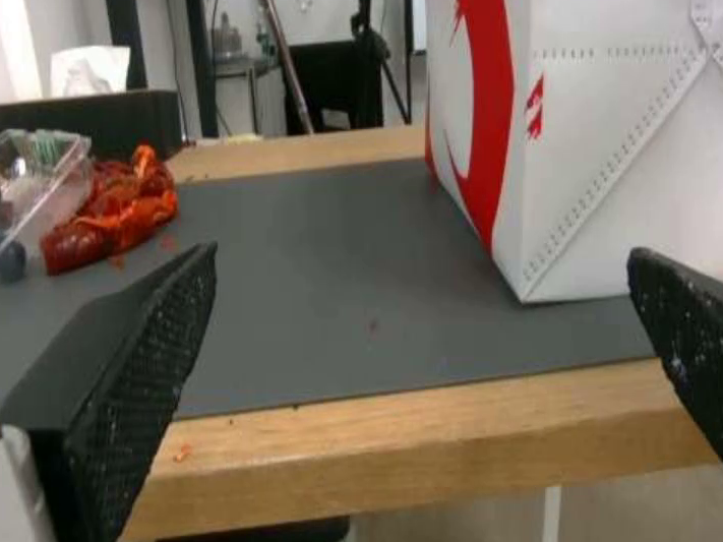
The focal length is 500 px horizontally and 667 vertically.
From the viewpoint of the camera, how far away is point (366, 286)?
11.65 inches

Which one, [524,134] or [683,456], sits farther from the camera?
[524,134]

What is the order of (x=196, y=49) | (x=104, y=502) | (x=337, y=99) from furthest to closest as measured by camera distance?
(x=337, y=99)
(x=196, y=49)
(x=104, y=502)

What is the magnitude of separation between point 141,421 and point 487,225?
235 mm

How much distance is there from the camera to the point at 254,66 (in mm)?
1958

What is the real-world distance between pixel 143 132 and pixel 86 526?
28.05 inches

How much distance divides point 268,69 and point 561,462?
2.302m

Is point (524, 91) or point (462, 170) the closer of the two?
point (524, 91)

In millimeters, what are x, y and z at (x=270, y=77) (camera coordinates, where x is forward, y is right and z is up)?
(2375, -439, 709)

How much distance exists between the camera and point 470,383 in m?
0.206

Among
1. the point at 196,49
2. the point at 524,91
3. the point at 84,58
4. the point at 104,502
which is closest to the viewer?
the point at 104,502

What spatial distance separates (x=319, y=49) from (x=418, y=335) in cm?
267.1

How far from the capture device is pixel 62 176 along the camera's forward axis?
37.4 cm

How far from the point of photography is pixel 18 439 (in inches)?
2.76

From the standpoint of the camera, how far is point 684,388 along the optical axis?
10.1 centimetres

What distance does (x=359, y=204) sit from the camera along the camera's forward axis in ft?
1.443

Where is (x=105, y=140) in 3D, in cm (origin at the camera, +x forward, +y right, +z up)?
(70.4, -36.6, 14.0)

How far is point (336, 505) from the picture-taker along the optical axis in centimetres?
18.4

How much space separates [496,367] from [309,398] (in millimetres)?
81

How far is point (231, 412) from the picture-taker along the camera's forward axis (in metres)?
0.206

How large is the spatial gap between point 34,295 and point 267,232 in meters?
0.166

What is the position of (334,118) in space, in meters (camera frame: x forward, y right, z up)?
(2.815, -0.155, 0.664)

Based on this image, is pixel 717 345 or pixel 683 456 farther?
pixel 683 456
